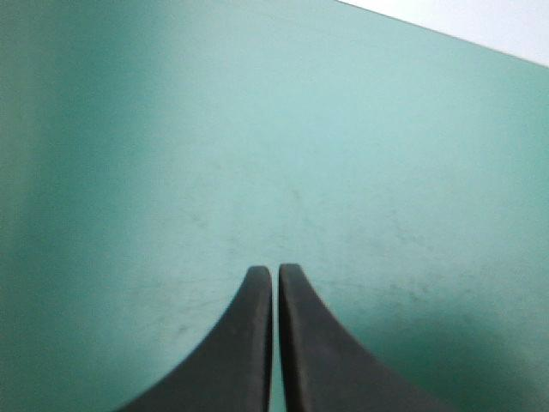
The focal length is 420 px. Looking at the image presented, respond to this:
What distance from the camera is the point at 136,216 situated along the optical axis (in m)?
0.304

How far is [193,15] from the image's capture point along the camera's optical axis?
15.09 inches

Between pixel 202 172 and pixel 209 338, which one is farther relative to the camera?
pixel 202 172

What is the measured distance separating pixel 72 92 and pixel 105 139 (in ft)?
0.144

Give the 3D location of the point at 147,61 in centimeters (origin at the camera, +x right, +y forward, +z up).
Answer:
(-10.1, 35.1, 10.2)

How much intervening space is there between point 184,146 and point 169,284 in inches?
4.22

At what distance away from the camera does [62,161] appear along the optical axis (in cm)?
29.8

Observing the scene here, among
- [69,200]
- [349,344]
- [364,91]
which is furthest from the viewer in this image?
[364,91]

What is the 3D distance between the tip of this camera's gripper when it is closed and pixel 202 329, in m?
0.195

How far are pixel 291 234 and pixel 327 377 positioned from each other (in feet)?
0.910

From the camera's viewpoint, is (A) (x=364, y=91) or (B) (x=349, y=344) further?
(A) (x=364, y=91)

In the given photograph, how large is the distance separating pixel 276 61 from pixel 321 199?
0.139 metres

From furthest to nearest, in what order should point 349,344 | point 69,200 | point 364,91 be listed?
point 364,91, point 69,200, point 349,344

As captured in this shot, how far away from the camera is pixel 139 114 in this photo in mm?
332

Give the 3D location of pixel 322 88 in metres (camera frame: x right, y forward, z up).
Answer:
(0.050, 0.407, 0.092)

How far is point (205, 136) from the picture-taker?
34.5 cm

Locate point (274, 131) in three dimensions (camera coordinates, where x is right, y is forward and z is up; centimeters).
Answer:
(0.3, 37.2, 4.7)

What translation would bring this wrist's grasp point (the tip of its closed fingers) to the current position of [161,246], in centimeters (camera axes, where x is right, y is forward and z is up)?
(-8.0, 18.4, -1.3)

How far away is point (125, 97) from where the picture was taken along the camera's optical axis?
33.3 centimetres

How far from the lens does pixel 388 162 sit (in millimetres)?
400

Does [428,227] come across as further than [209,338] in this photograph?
Yes

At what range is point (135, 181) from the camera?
12.31 inches

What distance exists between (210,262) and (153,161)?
87 mm

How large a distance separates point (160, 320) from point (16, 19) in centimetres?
24.9

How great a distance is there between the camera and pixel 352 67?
16.93 inches

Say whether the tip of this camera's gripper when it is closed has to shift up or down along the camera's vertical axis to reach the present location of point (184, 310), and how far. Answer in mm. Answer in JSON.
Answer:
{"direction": "down", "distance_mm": 56}

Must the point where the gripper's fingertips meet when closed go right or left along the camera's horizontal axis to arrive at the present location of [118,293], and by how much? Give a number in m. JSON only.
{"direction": "left", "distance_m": 0.103}
